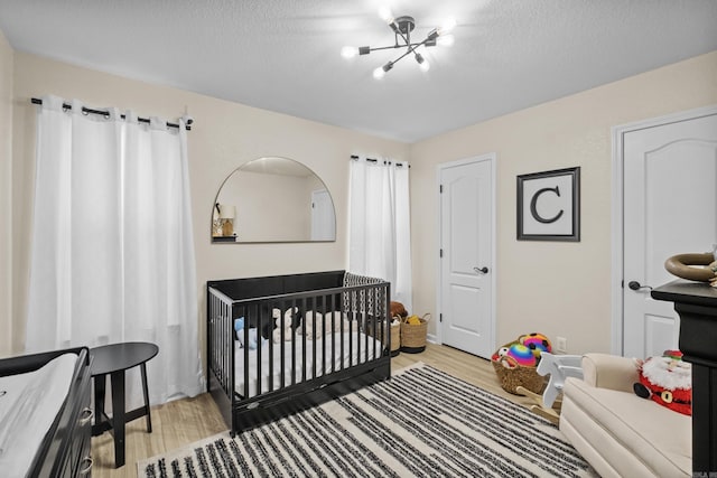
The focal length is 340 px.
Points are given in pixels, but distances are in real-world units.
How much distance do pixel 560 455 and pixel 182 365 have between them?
2.63 meters

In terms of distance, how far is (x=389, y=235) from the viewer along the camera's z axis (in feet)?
13.1

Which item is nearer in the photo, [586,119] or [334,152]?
[586,119]

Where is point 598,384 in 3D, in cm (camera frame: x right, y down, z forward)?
(137, 83, 193)

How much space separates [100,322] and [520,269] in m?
3.41

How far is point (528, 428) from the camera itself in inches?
87.2

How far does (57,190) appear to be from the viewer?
2.15m

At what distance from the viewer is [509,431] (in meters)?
2.18

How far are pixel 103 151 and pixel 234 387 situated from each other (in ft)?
6.00

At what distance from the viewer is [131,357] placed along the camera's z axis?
2064 millimetres

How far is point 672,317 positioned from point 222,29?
336 centimetres

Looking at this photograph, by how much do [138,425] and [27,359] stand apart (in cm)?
106

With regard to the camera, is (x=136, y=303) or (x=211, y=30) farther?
(x=136, y=303)

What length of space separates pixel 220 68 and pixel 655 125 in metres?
3.06

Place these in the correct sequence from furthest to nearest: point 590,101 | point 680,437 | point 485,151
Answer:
1. point 485,151
2. point 590,101
3. point 680,437

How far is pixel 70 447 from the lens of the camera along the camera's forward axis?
105 cm

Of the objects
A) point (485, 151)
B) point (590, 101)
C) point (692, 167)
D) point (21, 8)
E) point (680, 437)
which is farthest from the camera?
point (485, 151)

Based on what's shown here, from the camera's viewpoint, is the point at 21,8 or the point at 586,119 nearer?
the point at 21,8

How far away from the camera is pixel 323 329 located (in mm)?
2484

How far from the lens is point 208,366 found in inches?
107

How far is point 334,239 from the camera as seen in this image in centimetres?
362

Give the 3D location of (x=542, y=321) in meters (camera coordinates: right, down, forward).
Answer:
(1.64, 0.74, 3.03)

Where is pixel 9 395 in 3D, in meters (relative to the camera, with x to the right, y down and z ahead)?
(-1.21, 0.54, 1.17)
